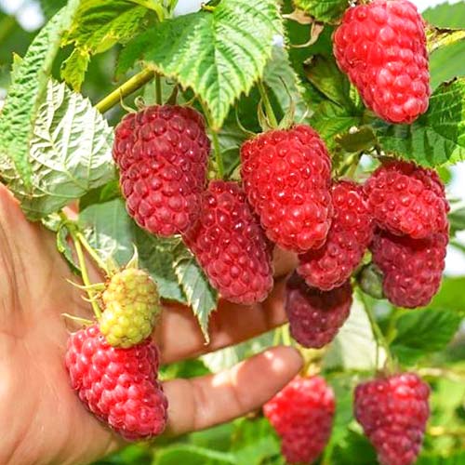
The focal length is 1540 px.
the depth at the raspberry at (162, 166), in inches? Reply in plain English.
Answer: The estimated depth of the raspberry at (162, 166) from the camera is 16.4 in.
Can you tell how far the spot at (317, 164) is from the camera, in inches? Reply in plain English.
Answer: Measured from the camera, the spot at (317, 164) is 16.5 in away.
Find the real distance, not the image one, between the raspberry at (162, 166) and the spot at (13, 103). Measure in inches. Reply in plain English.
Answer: Between the raspberry at (162, 166) and the spot at (13, 103), the distance is 1.9 in.
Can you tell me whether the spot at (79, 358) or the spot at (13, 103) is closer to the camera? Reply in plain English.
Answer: In this photo, of the spot at (79, 358) and the spot at (13, 103), the one closer to the camera is the spot at (13, 103).
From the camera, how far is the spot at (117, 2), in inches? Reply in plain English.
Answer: The depth of the spot at (117, 2) is 16.3 in.
